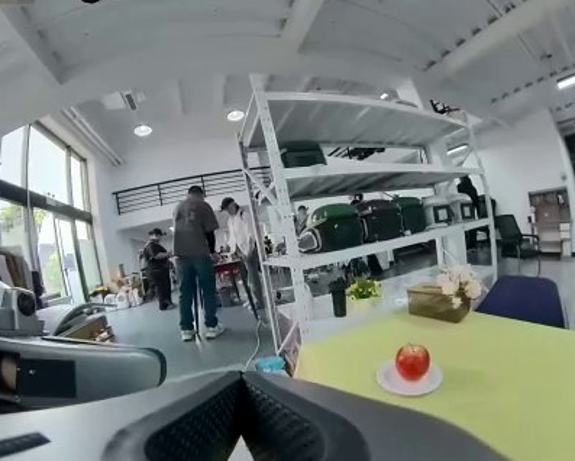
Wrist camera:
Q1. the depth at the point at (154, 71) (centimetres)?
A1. 137.0 centimetres.

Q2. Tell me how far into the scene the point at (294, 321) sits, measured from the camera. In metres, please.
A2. 1.157 metres.

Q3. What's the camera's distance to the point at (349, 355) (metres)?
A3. 0.592 metres.

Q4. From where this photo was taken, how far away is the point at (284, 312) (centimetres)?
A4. 137.3 centimetres.

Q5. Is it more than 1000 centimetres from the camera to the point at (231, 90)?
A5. No.

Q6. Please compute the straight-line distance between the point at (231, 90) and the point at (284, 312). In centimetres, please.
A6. 547.1 centimetres.

